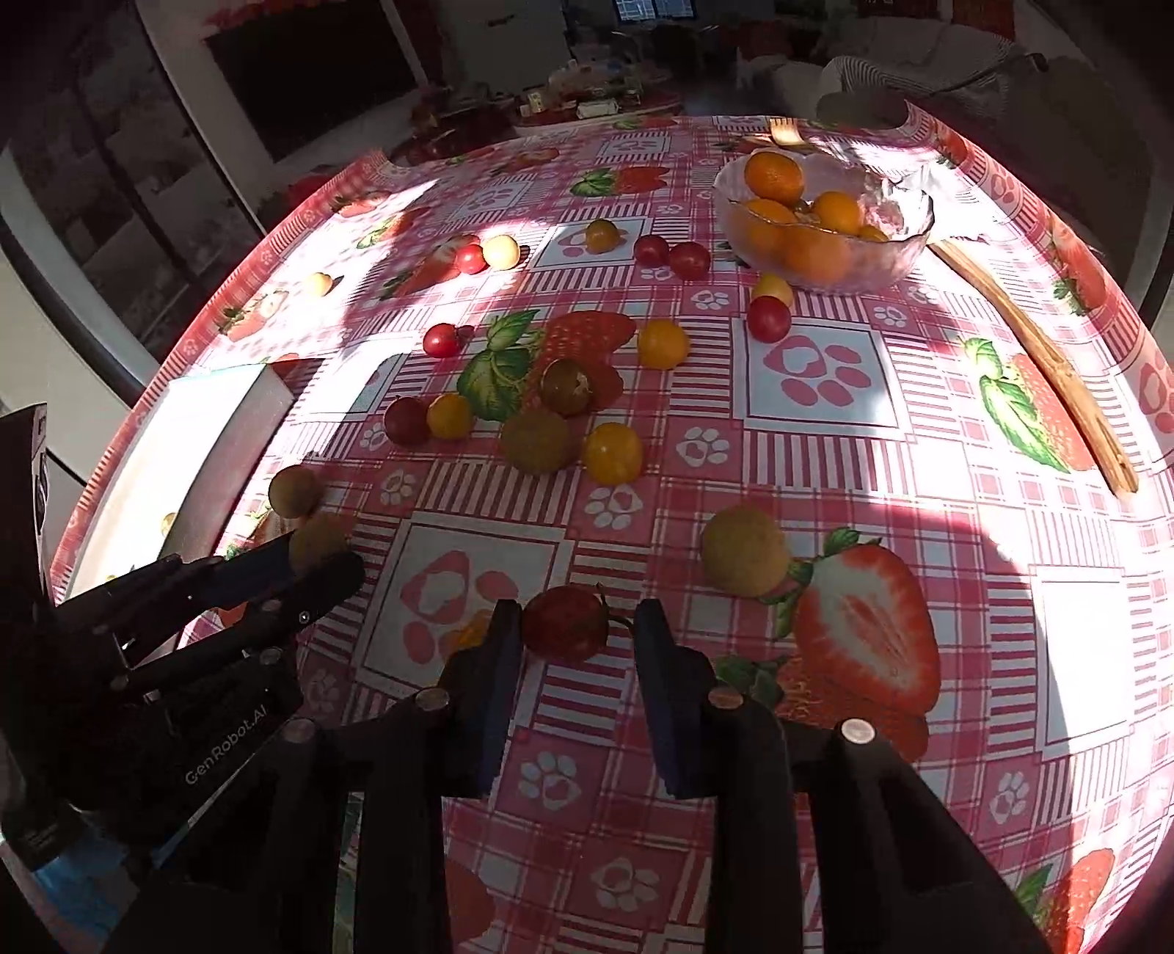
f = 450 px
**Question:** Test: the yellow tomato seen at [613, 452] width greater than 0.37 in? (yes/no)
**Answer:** yes

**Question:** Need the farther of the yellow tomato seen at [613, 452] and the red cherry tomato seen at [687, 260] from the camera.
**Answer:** red cherry tomato

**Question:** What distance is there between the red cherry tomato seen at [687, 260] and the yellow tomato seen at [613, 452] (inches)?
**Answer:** 5.0

